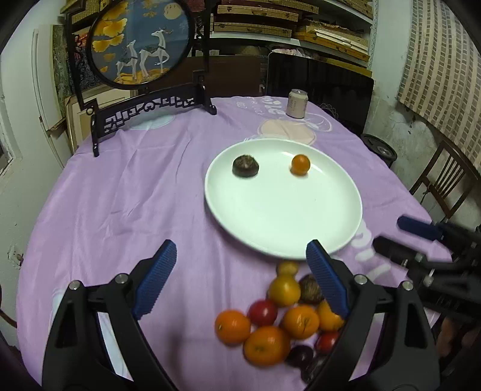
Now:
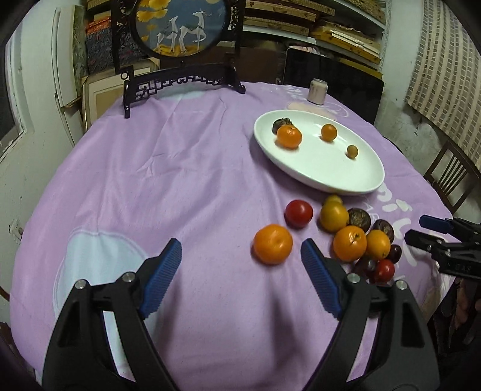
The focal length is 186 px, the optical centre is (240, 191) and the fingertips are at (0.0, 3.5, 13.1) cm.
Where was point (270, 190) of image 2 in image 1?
[217, 256]
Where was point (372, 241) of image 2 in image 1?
[325, 317]
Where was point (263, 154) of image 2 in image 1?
[211, 214]
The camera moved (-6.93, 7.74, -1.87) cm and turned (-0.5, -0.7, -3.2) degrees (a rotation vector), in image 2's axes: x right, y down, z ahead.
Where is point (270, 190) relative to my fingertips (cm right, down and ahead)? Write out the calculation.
Same point in image 1: (217, 256)
Lens distortion: small
With the camera's turn undone = (217, 256) rotated by (0.5, 0.7, 3.2) degrees = (216, 253)
Disparity in y = 253 − 190 = 63 px
Pixels from centre = 253 − 191 = 62 px
Depth = (focal length × move down − pixels from centre × move ahead) / disparity = (186 × 7.74 − 62 × (-1.87)) / 63 = (1439.64 − (-115.94)) / 63 = 1555.58 / 63 = 24.7 cm
Right of the camera = (x − centre x) × depth / focal length = (270 − 240) × 24.7 / 186 = 4.0 cm
Down from the camera = (y − centre y) × depth / focal length = (190 − 191) × 24.7 / 186 = -0.1 cm
Offset = (right, down, depth) − fingertips = (4.0, -0.1, 24.7) − (0.0, 3.5, 13.1) = (4.0, -3.6, 11.6) cm
If I closed now, would that point be between the fingertips? no
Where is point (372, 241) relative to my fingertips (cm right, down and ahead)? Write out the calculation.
Same point in image 1: (325, 317)
Lens distortion: too large to triangulate
Depth by eye ≈ 16.5 cm
Right of the camera ≈ 15.0 cm
Down from the camera ≈ 5.7 cm
Offset = (right, down, depth) − fingertips = (15.0, 5.7, 16.5) − (0.0, 3.5, 13.1) = (15.0, 2.2, 3.4) cm
If I closed now, would that point be between the fingertips? no
